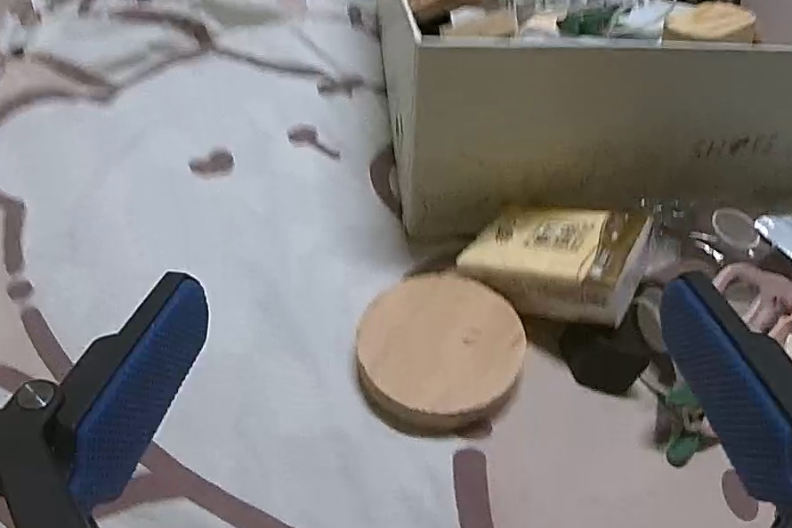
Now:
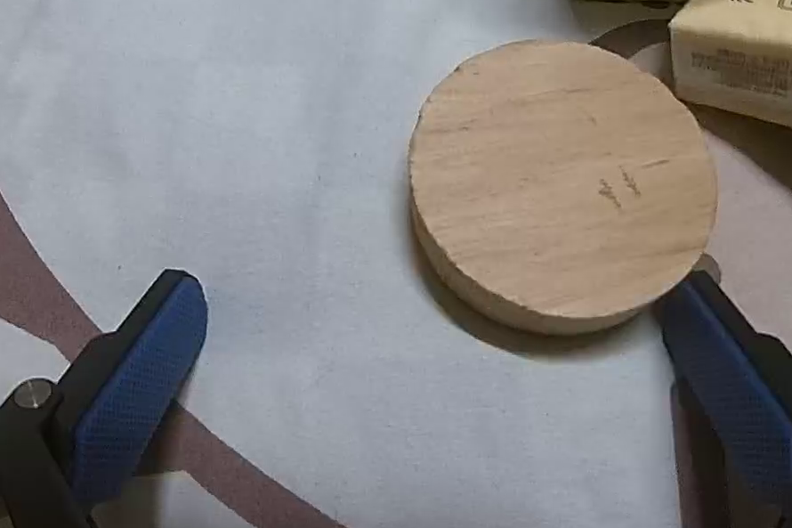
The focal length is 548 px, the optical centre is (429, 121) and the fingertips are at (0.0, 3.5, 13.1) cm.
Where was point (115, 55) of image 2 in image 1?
[130, 274]
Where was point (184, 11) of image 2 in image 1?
[170, 247]
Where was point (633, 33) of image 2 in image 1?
[447, 258]
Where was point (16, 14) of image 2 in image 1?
[53, 236]
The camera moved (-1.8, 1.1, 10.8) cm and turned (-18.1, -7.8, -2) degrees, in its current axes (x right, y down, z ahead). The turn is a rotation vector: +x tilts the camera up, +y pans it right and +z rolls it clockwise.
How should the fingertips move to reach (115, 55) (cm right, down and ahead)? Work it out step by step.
In image 1: (130, 274)
Lens distortion: too large to triangulate
Estimated depth ≈ 13.6 cm
Right of the camera ≈ -8.9 cm
Down from the camera ≈ -1.9 cm
Offset = (right, down, depth) − fingertips = (-8.9, -1.9, 13.6) − (0.0, 3.5, 13.1) = (-8.9, -5.4, 0.5) cm
If I closed now, would that point be between the fingertips? no
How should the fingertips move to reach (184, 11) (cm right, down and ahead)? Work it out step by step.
In image 1: (170, 247)
Lens distortion: too large to triangulate
Estimated depth ≈ 14.9 cm
Right of the camera ≈ -7.3 cm
Down from the camera ≈ -3.3 cm
Offset = (right, down, depth) − fingertips = (-7.3, -3.3, 14.9) − (0.0, 3.5, 13.1) = (-7.3, -6.8, 1.8) cm
If I closed now, would that point be between the fingertips? no
